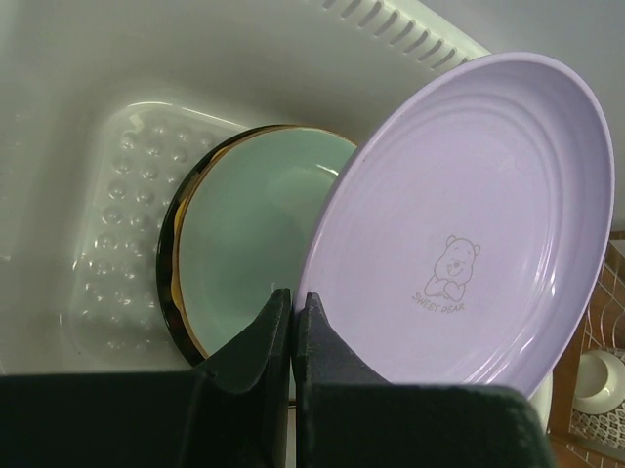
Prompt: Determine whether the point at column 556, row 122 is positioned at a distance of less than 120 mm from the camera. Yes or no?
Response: No.

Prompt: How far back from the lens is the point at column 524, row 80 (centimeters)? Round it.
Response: 15 cm.

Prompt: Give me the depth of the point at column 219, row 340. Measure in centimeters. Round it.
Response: 25 cm.

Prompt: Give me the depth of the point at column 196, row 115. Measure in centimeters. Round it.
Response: 29 cm.

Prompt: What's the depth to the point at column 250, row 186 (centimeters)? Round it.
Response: 26 cm.

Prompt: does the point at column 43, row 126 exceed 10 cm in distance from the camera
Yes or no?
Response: Yes.

